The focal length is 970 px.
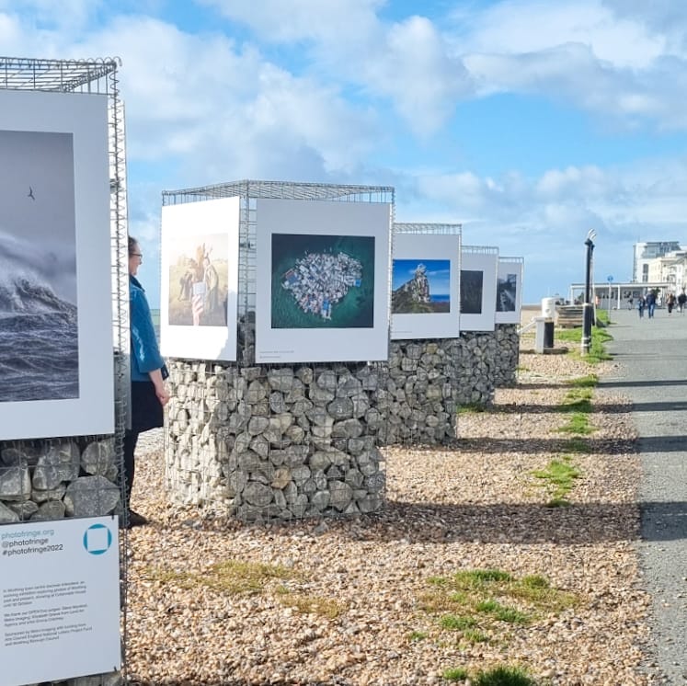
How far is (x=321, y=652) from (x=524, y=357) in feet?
88.8

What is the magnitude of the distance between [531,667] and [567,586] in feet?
6.10

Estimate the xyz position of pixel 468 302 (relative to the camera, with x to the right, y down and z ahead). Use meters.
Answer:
(2.67, -0.87, 20.66)

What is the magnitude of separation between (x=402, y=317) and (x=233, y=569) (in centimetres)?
768

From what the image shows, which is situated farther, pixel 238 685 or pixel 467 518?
pixel 467 518

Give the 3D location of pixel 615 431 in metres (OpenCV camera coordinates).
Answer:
(4.49, 1.46, 15.95)

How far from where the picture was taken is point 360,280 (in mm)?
9719

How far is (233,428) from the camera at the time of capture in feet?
30.8

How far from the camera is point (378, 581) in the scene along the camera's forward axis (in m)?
7.46

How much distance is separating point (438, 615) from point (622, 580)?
1828 mm

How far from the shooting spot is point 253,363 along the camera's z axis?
30.7 ft

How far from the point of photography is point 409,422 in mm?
15062

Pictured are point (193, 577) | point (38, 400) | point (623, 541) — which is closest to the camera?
point (38, 400)

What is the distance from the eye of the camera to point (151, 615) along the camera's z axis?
21.6 feet

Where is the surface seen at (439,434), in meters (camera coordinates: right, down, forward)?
(1.51, 1.44, 15.23)

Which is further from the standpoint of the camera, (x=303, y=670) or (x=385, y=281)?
(x=385, y=281)

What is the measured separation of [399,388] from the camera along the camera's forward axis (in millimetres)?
15016

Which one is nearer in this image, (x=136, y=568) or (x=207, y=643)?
(x=207, y=643)

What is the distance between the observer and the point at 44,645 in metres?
4.73

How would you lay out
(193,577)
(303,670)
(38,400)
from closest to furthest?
(38,400) → (303,670) → (193,577)

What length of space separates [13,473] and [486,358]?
1693 centimetres

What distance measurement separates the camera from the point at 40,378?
15.7 ft

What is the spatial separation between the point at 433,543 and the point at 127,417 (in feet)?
14.1
